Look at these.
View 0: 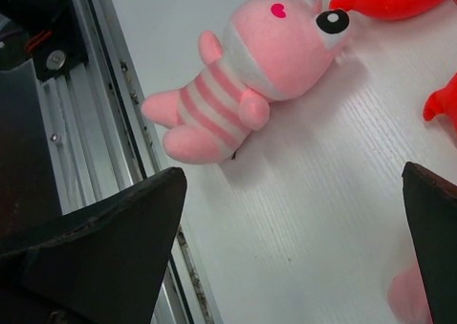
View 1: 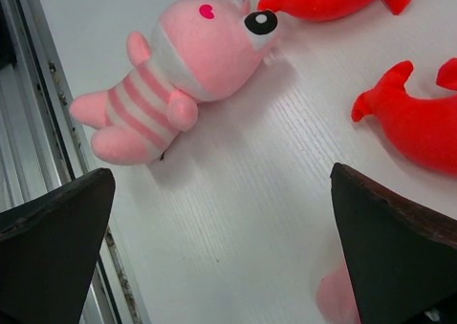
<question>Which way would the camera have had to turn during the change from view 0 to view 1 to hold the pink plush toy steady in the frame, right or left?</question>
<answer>left</answer>
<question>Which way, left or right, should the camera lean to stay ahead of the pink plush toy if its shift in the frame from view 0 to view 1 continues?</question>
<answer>left</answer>
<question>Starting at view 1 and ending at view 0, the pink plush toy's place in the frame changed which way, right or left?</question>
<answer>right</answer>
